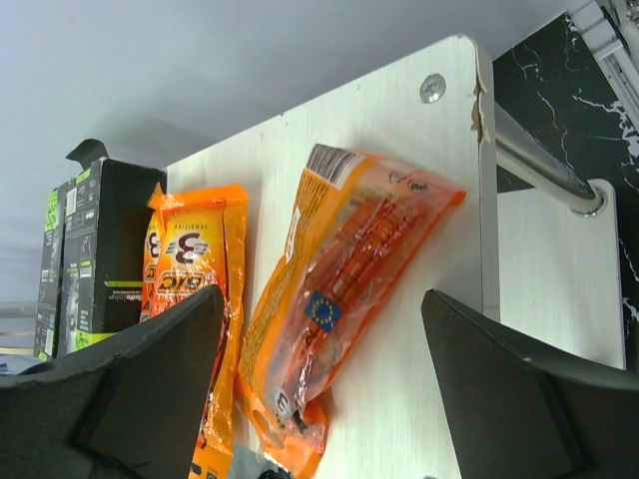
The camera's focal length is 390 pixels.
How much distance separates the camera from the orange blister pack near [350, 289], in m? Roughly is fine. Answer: 0.16 m
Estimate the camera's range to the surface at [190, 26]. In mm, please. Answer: 353 mm
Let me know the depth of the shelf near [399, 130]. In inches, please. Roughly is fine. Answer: 7 in
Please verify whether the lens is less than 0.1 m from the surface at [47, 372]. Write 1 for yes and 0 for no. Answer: 1
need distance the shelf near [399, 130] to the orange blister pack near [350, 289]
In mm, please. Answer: 72 mm
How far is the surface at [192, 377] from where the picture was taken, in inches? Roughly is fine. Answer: 5 in
